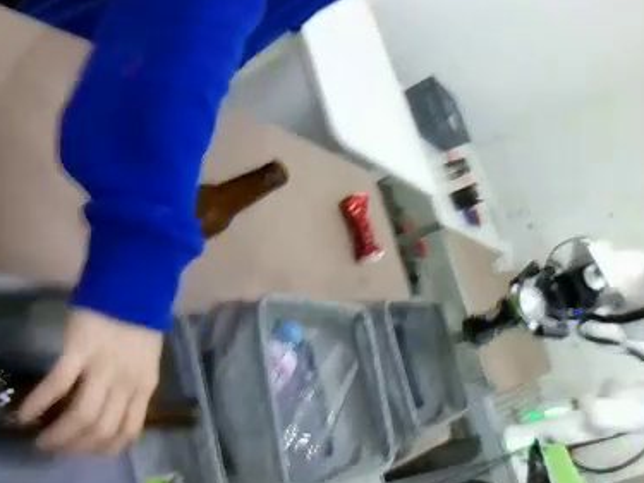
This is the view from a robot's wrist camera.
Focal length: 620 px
Report the depth value at point x=576, y=134. Answer in feet.
Looking through the camera, point x=576, y=134 is about 11.3 ft away.
please estimate depth for point x=337, y=224
Answer in feet.
In camera coordinates, point x=337, y=224 has a depth of 3.7 ft.
Any idea how far point x=337, y=224 is from point x=492, y=270 (feet)?
Point x=337, y=224 and point x=492, y=270 sit about 4.6 ft from each other.
If you measured from the camera, how much farther would point x=522, y=169 be than point x=251, y=282 (feet)?
The distance from the camera to point x=522, y=169 exceeds that to point x=251, y=282 by 9.2 ft.
Quick one: depth of point x=567, y=219 (feet)?
Measured from the camera, point x=567, y=219 is 11.3 ft away.
What's the camera depth reading for point x=42, y=152 (feet)?
Point x=42, y=152 sits 1.9 ft from the camera.
How far is point x=42, y=152 located from point x=567, y=219 (feet)?
A string stretched from point x=42, y=152 to point x=567, y=219 would measure 11.0 ft.
what depth is point x=492, y=270 at
Answer in feet.
Seen from the camera, point x=492, y=270 lies at a depth of 7.7 ft.
